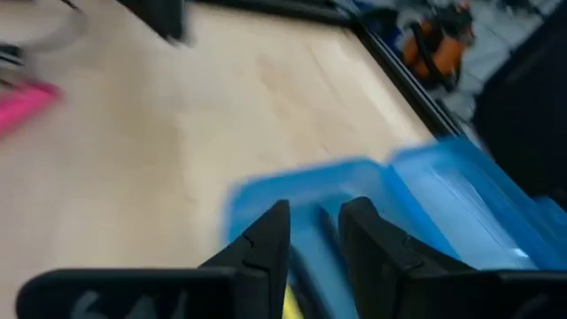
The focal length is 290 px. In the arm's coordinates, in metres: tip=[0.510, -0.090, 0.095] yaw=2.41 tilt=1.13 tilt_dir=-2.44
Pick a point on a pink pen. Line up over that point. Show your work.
Pink pen: pixel (22, 102)
Going straight down, the gripper lands at: (256, 293)
Error right in the image ≈ -0.180 m
Error up in the image ≈ 0.105 m
Image right, in the arm's axes = (cos(yaw), sin(yaw)) = (cos(2.41), sin(2.41)) = (-0.744, 0.668)
Image up, in the arm's axes = (-sin(yaw), cos(yaw)) = (-0.668, -0.744)
Move = error right × image right + error up × image up = -0.180 × (-0.744, 0.668) + 0.105 × (-0.668, -0.744) = (0.064, -0.198) m
Target = tip + move = (0.510, -0.090) + (0.064, -0.198) = (0.574, -0.288) m
Distance to move = √(0.064² + (-0.198)²) = 0.208 m
Already lined up (within 0.02 m)? 0.208 ≥ 0.02, so no
